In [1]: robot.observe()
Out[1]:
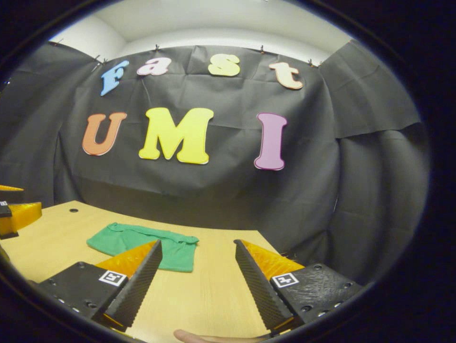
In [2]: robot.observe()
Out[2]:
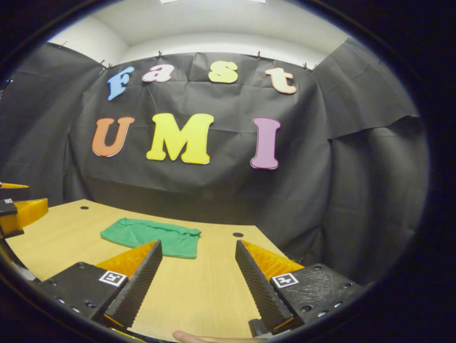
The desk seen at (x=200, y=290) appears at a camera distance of 26 cm.
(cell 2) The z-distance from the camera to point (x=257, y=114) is 79 cm.
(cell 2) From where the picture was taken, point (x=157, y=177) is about 72 cm away.
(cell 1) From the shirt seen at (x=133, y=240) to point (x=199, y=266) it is 26 cm.
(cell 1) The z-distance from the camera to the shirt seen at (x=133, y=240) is 41 cm.
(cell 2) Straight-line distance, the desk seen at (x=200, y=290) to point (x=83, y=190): 97 cm.
